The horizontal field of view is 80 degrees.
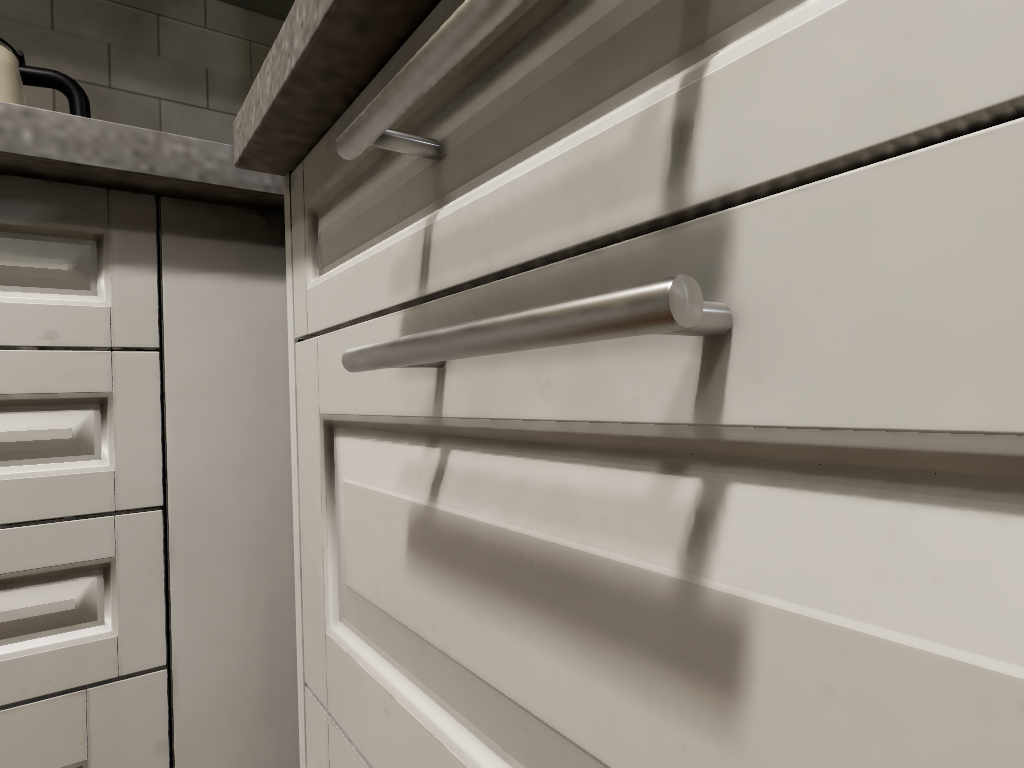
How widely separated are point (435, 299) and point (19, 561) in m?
0.438

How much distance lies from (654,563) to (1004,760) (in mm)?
91

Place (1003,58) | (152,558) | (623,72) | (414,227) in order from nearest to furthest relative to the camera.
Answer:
1. (1003,58)
2. (623,72)
3. (414,227)
4. (152,558)

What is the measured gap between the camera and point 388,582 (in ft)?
1.186

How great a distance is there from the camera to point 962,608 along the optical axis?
125mm

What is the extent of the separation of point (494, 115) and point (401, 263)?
10.5 cm

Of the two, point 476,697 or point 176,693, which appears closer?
point 476,697

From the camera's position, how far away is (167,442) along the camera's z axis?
553mm

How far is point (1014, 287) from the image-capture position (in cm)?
11.4

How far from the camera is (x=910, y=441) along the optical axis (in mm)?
130

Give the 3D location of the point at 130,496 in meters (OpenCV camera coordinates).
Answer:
(-0.337, 0.099, 0.535)

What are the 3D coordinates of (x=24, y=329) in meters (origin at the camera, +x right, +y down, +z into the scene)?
(-0.400, -0.045, 0.497)

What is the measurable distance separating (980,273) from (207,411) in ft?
1.948

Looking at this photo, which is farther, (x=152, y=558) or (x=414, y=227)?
(x=152, y=558)

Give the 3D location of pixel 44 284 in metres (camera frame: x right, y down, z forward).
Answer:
(-0.394, -0.084, 0.511)

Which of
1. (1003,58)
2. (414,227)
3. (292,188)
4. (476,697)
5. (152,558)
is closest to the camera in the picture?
(1003,58)

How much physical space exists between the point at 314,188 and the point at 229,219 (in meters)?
0.179

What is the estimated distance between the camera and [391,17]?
1.027 feet

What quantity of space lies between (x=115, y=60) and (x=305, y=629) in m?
1.048

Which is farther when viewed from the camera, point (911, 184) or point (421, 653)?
point (421, 653)

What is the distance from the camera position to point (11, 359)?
49.2 centimetres

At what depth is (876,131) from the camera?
134 millimetres

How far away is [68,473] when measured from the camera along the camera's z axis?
511 mm
